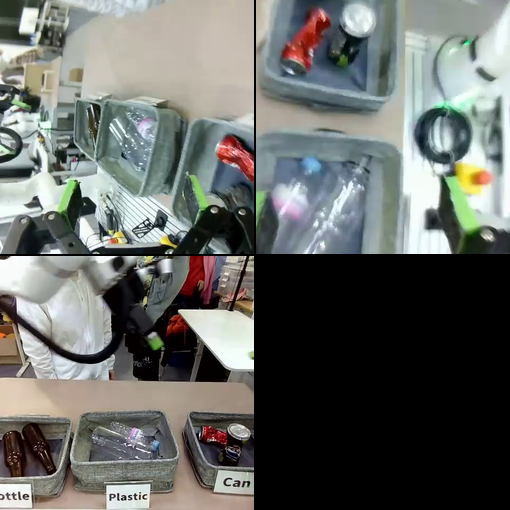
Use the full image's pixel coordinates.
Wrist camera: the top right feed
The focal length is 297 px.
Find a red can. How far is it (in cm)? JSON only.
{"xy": [305, 42], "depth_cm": 51.1}
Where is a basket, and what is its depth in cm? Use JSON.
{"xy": [329, 96], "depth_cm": 47.6}
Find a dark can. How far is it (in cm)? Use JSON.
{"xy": [352, 31], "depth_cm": 44.3}
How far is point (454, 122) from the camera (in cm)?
74.7
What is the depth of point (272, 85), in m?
0.462
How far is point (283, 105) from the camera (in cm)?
51.6
